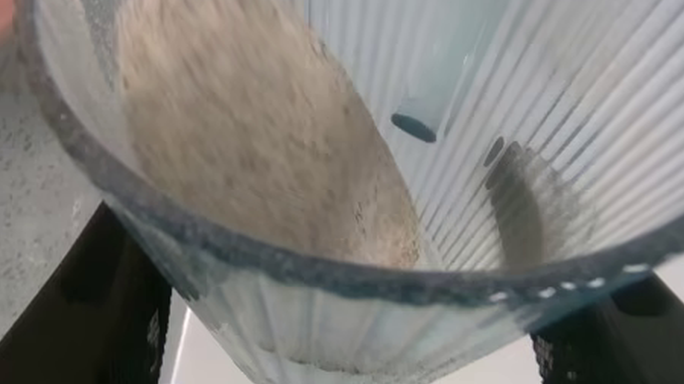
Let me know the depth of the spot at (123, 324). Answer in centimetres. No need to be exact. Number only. 7
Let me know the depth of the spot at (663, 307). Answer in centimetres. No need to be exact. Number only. 8
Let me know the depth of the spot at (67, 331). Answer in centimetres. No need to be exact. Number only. 7
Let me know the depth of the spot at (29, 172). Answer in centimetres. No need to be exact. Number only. 20
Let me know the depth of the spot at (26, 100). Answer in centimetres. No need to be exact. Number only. 18
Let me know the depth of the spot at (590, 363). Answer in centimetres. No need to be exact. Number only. 8
